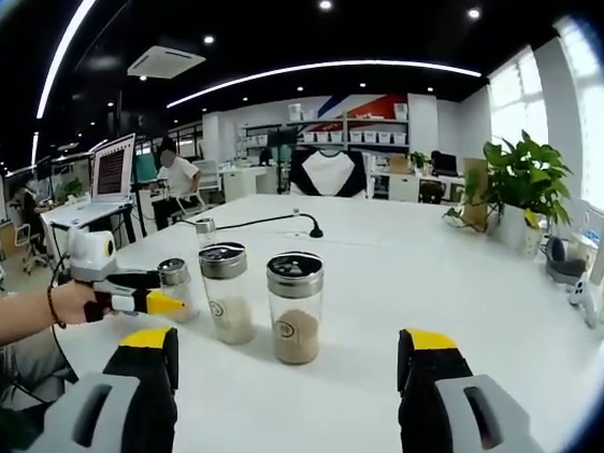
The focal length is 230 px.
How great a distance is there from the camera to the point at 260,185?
394.7 centimetres

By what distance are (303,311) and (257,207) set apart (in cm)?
81.5

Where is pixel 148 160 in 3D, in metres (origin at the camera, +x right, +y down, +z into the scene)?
(-1.301, -0.573, 1.567)

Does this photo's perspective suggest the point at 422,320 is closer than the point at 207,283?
No

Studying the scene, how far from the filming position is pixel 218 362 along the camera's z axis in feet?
0.718

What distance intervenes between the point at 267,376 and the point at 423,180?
286.8cm

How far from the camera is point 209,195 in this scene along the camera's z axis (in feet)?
12.497

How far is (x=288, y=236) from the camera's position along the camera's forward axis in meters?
0.623

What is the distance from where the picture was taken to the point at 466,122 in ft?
11.517

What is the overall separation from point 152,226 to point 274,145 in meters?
2.627

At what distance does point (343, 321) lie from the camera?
294 millimetres

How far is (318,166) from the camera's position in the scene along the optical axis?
53.59 inches

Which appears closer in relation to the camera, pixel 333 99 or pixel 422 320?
pixel 422 320

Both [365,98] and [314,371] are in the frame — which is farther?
[365,98]

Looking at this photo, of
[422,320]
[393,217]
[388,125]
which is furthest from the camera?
[388,125]

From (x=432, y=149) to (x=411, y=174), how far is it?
233.7 centimetres

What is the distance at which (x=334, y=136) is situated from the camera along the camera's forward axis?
4868 millimetres

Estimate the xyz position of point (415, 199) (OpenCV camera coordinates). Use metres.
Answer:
(1.402, -0.333, 2.547)

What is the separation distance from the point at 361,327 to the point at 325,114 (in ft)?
18.214

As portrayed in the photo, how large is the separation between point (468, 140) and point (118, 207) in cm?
540.5

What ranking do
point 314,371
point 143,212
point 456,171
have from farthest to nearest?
point 456,171, point 143,212, point 314,371

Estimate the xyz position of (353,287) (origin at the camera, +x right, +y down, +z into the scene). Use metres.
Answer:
(0.089, 0.105, 0.376)

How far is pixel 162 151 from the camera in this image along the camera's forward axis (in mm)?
2064
